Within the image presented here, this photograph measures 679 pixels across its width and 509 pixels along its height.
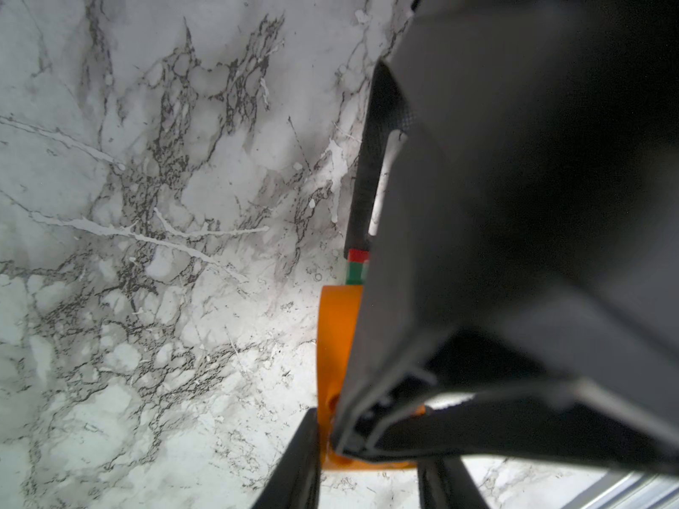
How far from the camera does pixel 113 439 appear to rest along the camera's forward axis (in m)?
0.25

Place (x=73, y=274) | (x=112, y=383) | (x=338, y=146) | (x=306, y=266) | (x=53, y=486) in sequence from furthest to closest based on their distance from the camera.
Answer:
1. (x=53, y=486)
2. (x=112, y=383)
3. (x=73, y=274)
4. (x=306, y=266)
5. (x=338, y=146)

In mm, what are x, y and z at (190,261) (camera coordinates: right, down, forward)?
(-98, 4, 200)

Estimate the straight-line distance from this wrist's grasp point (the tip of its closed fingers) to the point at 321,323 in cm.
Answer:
3.9

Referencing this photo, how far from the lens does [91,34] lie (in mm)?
170

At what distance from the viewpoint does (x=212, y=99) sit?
0.17 meters

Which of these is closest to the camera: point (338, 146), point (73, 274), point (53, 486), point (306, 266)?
point (338, 146)

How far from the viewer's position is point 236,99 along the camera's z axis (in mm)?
170

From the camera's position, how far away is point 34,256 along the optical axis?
21.2 centimetres

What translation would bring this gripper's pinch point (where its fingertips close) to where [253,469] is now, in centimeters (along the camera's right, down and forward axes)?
(-8.1, 11.8, 15.0)

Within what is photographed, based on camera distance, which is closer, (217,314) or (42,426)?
(217,314)

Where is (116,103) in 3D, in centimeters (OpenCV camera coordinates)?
(-12.7, -8.1, 17.8)

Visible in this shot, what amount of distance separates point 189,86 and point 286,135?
5.9 cm

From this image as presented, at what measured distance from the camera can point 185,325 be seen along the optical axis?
0.21 m

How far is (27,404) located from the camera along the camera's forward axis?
0.25 meters

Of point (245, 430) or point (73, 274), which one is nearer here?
point (73, 274)

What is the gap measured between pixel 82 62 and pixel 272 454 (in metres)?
0.28

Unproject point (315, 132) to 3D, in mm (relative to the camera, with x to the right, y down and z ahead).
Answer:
(-13, -66, 169)

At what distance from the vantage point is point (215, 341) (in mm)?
214

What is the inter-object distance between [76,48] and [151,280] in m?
0.13

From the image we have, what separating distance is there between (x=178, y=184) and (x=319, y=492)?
0.17 meters

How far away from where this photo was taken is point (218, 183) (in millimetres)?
183

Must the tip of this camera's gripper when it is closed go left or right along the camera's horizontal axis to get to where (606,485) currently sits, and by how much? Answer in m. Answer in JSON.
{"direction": "right", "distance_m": 0.212}

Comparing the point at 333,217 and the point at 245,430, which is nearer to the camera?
the point at 333,217

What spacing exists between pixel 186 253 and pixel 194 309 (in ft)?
0.13

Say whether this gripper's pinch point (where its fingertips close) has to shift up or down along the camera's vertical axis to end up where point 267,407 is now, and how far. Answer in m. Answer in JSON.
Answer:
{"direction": "down", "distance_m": 0.060}

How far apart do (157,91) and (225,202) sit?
66 mm
